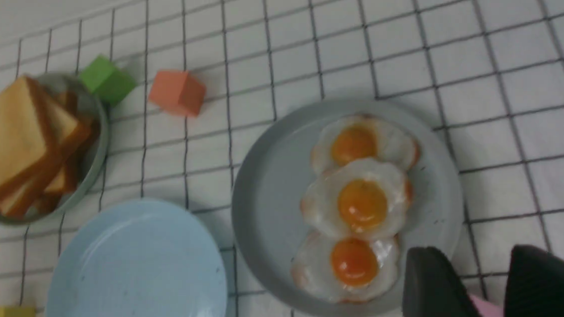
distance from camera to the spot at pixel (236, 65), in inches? 18.1 inches
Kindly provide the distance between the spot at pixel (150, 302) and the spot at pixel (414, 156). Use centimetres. 25.9 centimetres
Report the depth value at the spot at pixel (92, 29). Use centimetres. 55.8 centimetres
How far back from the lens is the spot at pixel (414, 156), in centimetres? 35.3 centimetres
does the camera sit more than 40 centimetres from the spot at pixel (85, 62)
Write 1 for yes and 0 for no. 1
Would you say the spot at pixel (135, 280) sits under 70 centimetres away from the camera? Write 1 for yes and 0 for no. 1
